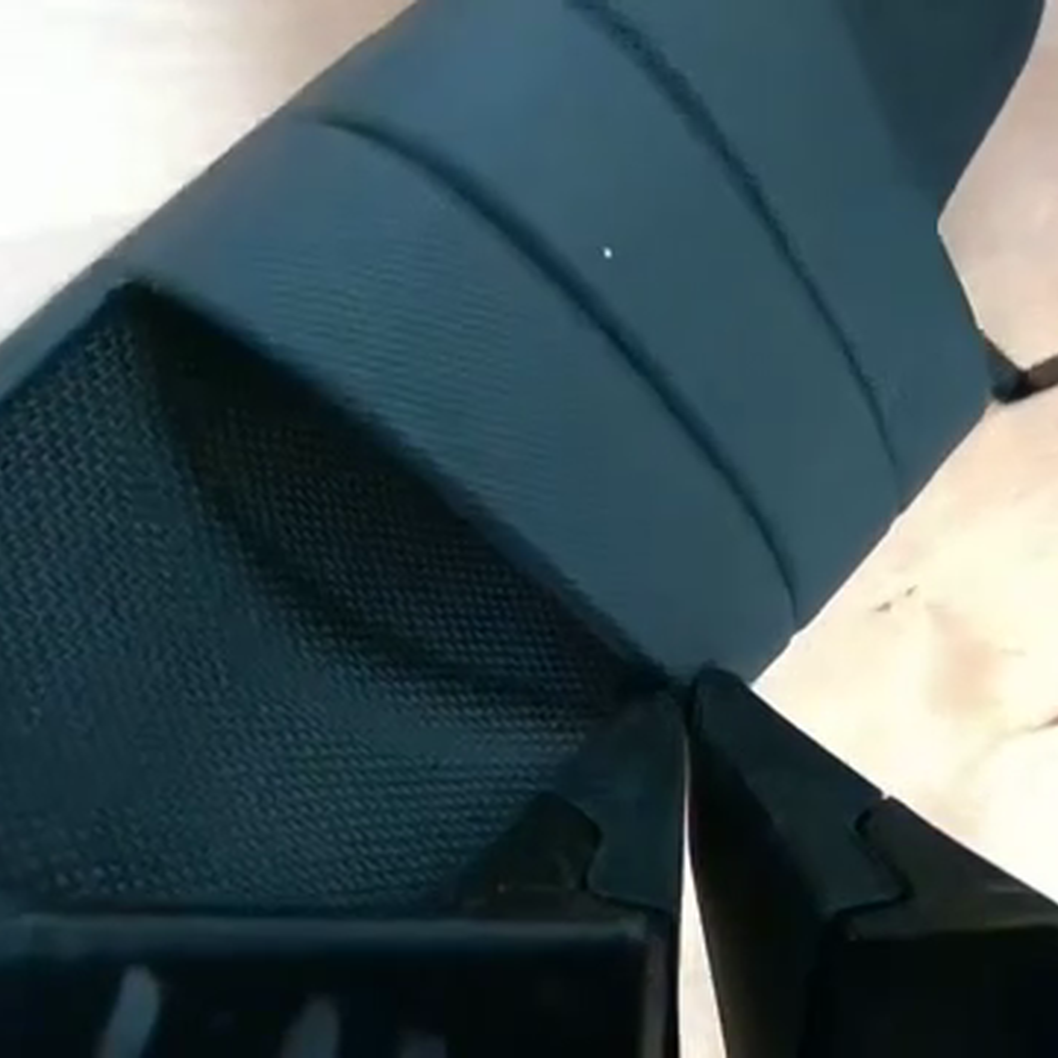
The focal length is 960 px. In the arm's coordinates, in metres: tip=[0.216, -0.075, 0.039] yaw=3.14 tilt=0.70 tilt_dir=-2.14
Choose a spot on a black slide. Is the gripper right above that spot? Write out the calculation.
Black slide: at (415, 442)
Spot straight below the gripper: (496, 721)
Offset right in the image: about -0.031 m
Offset up in the image: about 0.026 m
Image right, in the arm's axes = (cos(yaw), sin(yaw)) = (cos(3.14), sin(3.14)) = (-1.000, 0.002)
Image up, in the arm's axes = (-sin(yaw), cos(yaw)) = (-0.002, -1.000)
Move = offset right * image right + offset up * image up = -0.031 * (-1.000, 0.002) + 0.026 * (-0.002, -1.000) = (0.031, -0.026) m
Goal = tip + move = (0.216, -0.075) + (0.031, -0.026) = (0.247, -0.101) m
Length of the move = sqrt(0.031^2 + (-0.026)^2) = 0.040 m
Lined up (within 0.02 m)? 0.040 >= 0.02, so no
